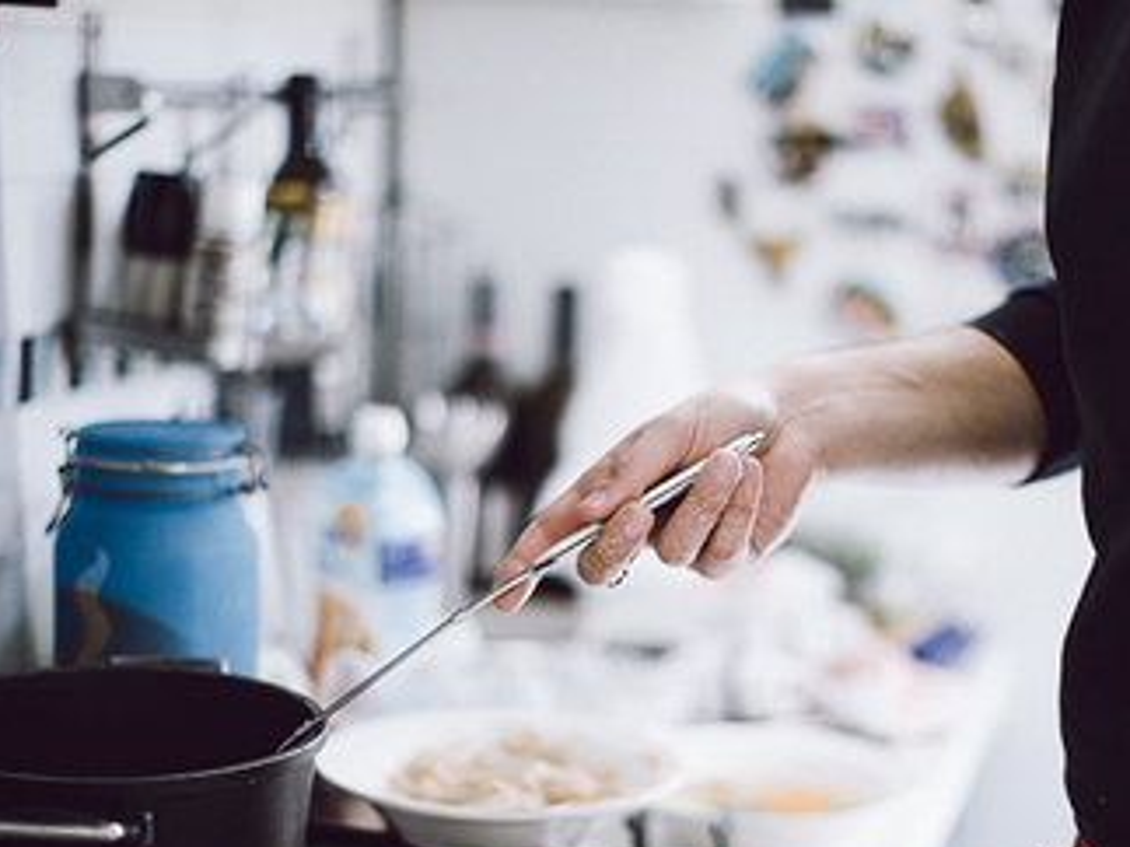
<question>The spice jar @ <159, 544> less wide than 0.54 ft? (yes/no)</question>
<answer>Yes</answer>
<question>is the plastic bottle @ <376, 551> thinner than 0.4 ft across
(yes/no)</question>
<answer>Yes</answer>
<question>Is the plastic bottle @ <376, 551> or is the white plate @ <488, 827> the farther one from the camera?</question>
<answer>The plastic bottle</answer>
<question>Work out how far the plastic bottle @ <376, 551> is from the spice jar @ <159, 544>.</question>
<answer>~1.2 ft</answer>
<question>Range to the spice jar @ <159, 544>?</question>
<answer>~4.8 ft</answer>
